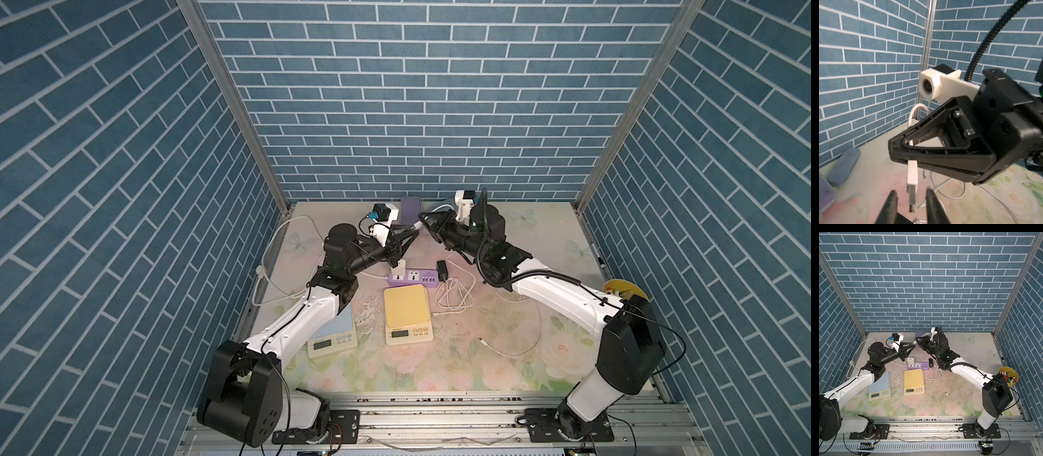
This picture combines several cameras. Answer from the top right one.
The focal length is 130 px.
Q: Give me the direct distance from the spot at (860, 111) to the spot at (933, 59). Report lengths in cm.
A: Approximately 50.0 centimeters.
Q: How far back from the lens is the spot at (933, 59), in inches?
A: It's roughly 30.2 inches from the lens.
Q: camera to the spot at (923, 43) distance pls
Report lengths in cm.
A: Estimated at 74.5 centimeters.
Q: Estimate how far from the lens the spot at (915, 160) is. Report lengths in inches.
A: Close to 4.5 inches.
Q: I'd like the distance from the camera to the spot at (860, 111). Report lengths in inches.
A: 19.1 inches, roughly.
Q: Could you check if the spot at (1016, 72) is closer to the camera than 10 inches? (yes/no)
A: no
